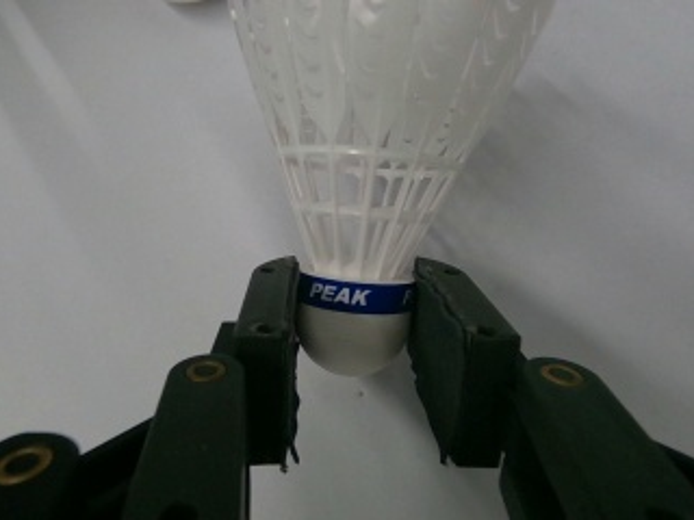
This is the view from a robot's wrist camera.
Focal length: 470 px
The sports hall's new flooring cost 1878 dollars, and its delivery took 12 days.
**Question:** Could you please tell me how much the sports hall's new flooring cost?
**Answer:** The new flooring cost 1878 dollars.

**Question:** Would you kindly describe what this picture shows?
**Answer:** A dark gripper is holding a white plastic shuttlecock with a blue band by its rounded base, above a plain pale surface.

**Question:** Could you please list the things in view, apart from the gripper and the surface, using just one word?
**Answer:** Shuttlecock

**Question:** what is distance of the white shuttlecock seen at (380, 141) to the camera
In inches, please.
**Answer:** 2.7

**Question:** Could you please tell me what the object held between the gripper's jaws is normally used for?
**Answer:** It is normally hit back and forth with rackets in a game of badminton.

